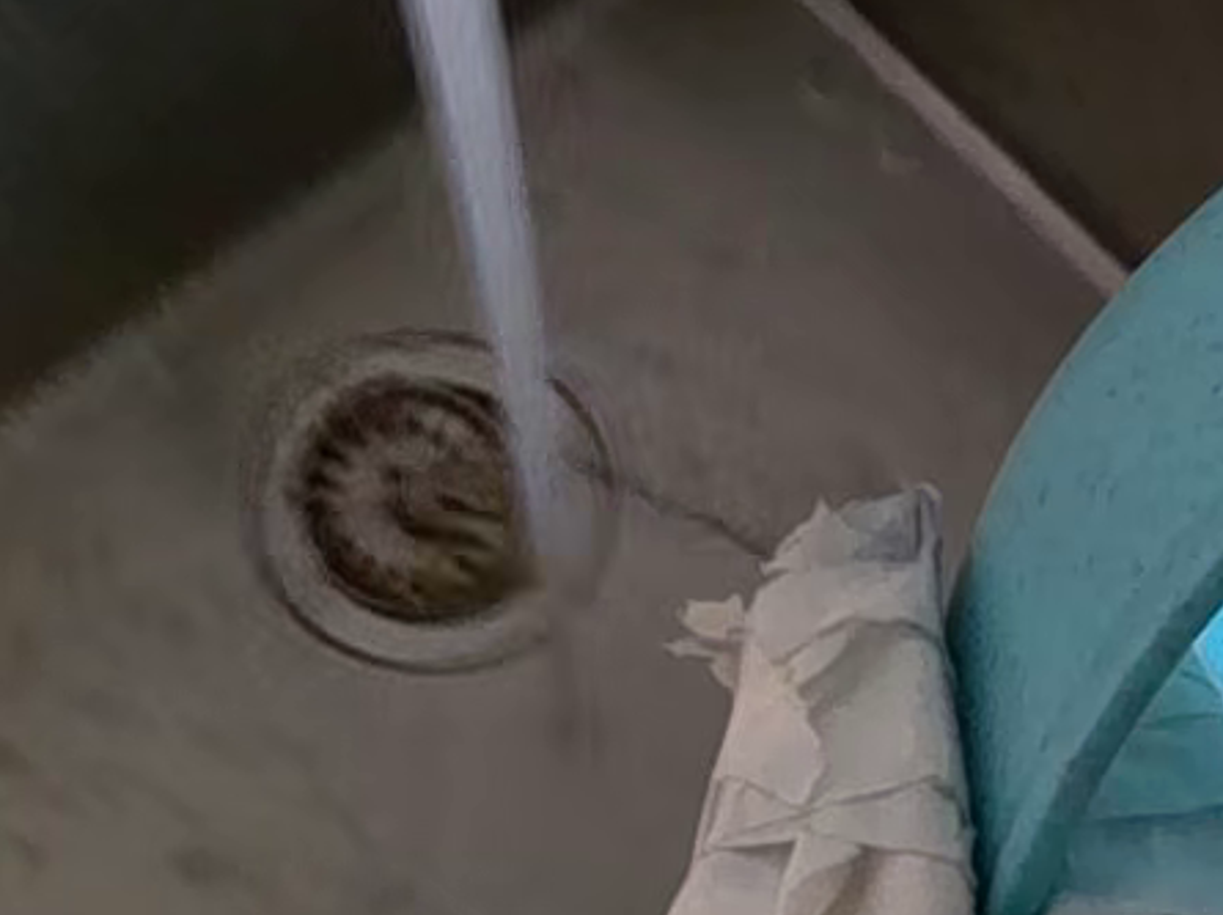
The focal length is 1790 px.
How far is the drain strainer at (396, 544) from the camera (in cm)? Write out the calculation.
Real size ≈ 11.4 cm
Endpoints: (344, 347), (430, 668)
Apparent size = √((430 − 344)² + (668 − 347)²) = 332 px
Distance = focal length × real size ÷ apparent size = 1790 × 11.4 ÷ 332 = 61.5 cm
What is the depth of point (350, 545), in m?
0.583
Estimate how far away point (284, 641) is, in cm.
57.1
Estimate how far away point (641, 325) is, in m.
0.616
